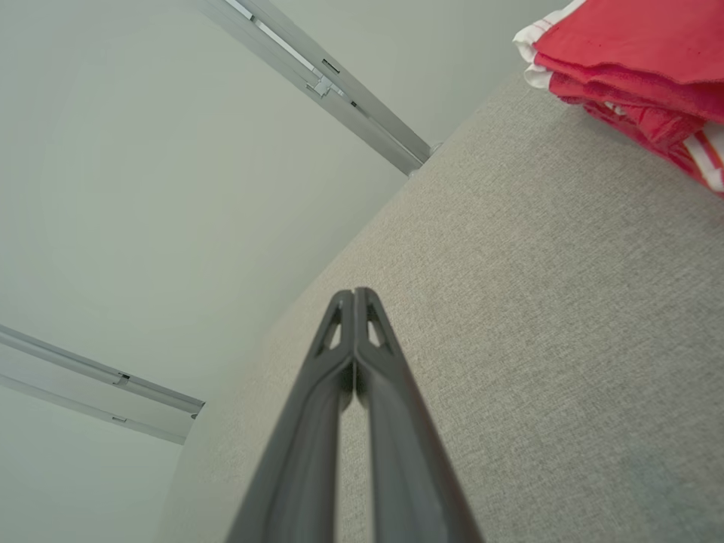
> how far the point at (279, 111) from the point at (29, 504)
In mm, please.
979 mm
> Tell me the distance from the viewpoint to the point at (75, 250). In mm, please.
733 mm
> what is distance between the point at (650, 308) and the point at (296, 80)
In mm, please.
629 mm
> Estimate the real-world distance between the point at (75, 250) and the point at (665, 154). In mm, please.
927 mm
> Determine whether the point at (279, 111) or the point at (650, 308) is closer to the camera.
The point at (650, 308)
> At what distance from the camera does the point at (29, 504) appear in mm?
733 mm
